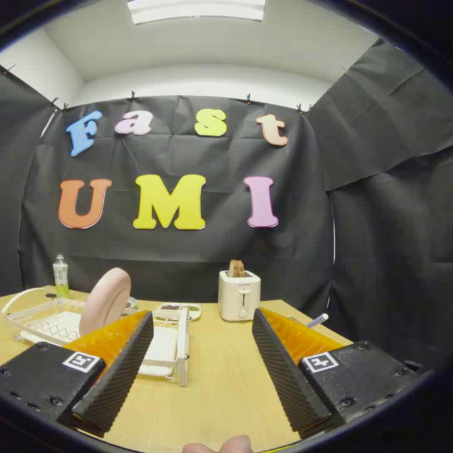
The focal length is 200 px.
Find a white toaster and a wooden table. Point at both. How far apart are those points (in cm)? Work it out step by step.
White toaster: pixel (239, 294), depth ≈ 59.6 cm
Wooden table: pixel (212, 378), depth ≈ 25.9 cm
Gap in the image plane ≈ 11.5 cm
Depth gap = 59.6 - 25.9 = 33.7 cm
Distance = sqrt(gap in the image plane^2 + depth gap^2) = sqrt(11.5^2 + 33.7^2) = 35.6 cm
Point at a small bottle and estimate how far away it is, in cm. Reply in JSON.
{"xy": [61, 277], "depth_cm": 60.1}
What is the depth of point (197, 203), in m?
0.990
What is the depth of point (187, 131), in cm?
104.8
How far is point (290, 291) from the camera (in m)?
0.962
